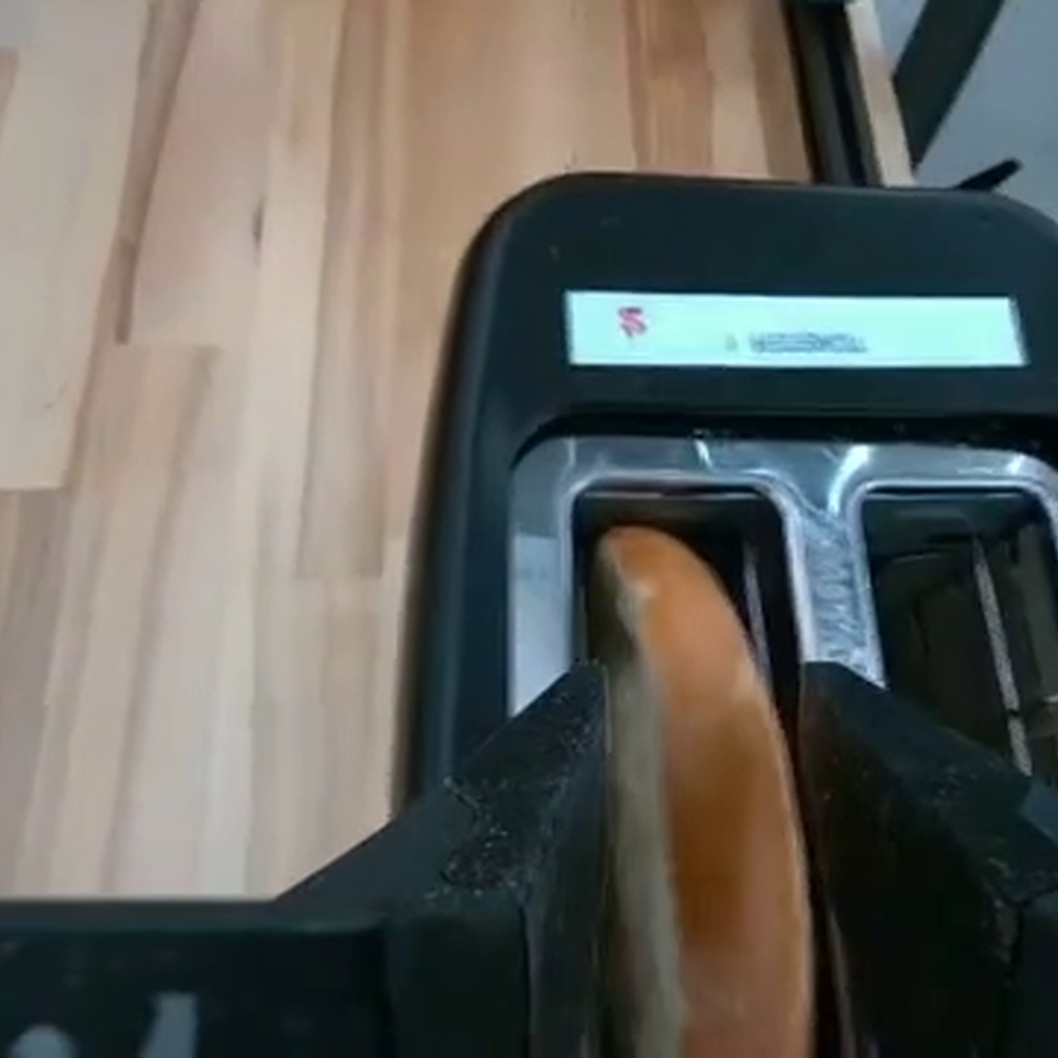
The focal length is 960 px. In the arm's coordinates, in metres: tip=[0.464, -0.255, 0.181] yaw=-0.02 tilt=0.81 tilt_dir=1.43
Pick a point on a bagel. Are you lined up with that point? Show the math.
Bagel: at (700, 771)
Going straight down, the gripper lands at: (708, 708)
Offset right in the image ≈ -0.002 m
Offset up in the image ≈ -0.008 m
Image right, in the arm's axes = (cos(yaw), sin(yaw)) = (cos(-0.02), sin(-0.02)) = (1.000, -0.020)
Image up, in the arm's axes = (-sin(yaw), cos(yaw)) = (0.020, 1.000)
Move = offset right × image right + offset up × image up = -0.002 × (1.000, -0.020) + (-0.008) × (0.020, 1.000) = (-0.002, -0.008) m
Goal = tip + move = (0.464, -0.255) + (-0.002, -0.008) = (0.462, -0.263) m
Distance to move = √((-0.002)² + (-0.008)²) = 0.008 m
Lined up (within 0.02 m)? 0.008 < 0.02, so yes
